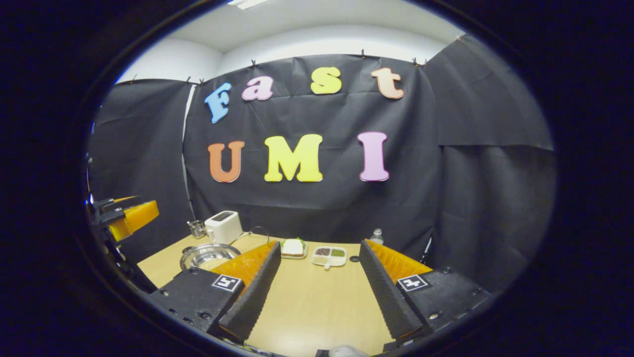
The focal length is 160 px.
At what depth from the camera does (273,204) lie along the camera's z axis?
980mm

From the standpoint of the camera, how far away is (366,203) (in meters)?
0.899

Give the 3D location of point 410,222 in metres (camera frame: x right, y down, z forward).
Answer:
(0.577, 0.280, 0.851)

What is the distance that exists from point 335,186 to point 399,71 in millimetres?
1050

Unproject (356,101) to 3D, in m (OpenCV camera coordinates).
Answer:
(0.239, -0.562, 0.845)

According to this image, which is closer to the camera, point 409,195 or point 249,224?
point 409,195

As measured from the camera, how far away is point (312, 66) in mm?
859

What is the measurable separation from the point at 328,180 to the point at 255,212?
0.541 metres

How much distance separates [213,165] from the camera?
3.147ft

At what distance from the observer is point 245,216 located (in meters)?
1.005

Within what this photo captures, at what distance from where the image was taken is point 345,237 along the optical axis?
94.9 cm

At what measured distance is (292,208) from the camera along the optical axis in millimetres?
964

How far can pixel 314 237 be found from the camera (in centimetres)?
97.3

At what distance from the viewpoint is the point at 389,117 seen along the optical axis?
0.815 metres

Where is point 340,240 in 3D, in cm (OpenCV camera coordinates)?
(14.2, 42.1, 95.8)

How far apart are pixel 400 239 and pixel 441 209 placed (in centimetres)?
34.1

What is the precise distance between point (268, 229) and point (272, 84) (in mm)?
1172

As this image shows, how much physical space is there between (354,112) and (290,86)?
1.616ft

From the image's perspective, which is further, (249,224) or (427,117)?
(249,224)

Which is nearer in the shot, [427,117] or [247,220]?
[427,117]

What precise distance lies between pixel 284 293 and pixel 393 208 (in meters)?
0.772
